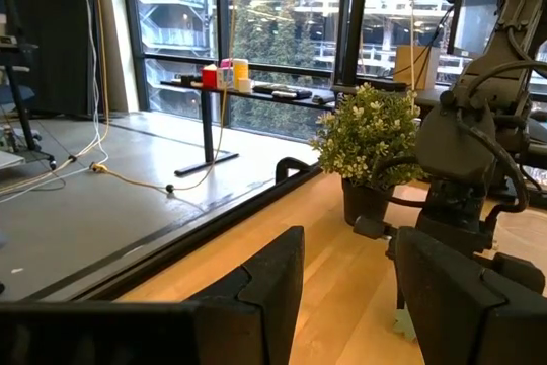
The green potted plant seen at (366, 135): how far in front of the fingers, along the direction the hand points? 34.5 cm
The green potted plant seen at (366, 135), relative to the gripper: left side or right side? right
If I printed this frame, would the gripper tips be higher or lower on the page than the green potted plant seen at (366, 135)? lower
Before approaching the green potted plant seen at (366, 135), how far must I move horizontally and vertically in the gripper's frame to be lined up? right 4.7 cm, down 3.2 cm
